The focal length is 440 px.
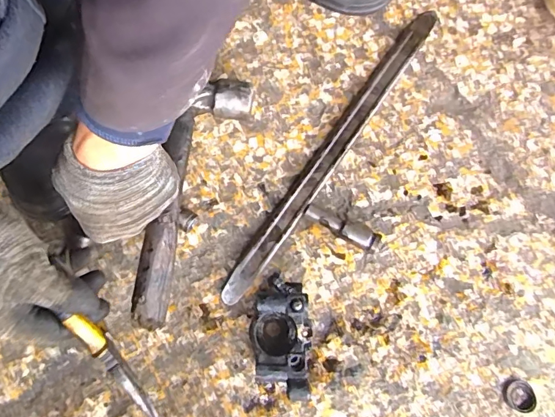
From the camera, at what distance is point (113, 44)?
0.853ft

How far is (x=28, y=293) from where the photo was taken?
301 millimetres

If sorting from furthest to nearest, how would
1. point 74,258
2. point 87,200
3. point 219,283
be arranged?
point 219,283, point 74,258, point 87,200

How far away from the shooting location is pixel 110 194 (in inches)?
13.79

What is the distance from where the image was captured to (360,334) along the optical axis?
17.35 inches

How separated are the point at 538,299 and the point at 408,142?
0.673 feet

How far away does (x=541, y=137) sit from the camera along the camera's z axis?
0.493m

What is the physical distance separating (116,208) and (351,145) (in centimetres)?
24.8

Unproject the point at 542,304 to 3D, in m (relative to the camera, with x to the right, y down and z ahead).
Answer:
(0.266, 0.096, 0.456)

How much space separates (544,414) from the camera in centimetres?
43.5

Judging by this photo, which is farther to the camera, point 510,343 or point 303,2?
point 303,2

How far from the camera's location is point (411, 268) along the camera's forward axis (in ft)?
1.497

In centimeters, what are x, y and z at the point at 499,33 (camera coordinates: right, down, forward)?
(25.5, -20.1, 51.6)

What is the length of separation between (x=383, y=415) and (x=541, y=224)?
25.6cm

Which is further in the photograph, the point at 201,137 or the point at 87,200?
the point at 201,137

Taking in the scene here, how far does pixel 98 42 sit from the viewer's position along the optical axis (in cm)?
26.2

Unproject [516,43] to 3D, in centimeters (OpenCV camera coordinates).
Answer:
(27.2, -18.9, 51.4)

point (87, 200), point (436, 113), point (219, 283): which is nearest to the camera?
point (87, 200)

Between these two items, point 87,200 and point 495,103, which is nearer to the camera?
point 87,200

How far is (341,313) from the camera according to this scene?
17.49 inches

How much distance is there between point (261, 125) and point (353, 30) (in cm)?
15.6

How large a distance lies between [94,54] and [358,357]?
349 mm

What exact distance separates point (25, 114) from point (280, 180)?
256mm
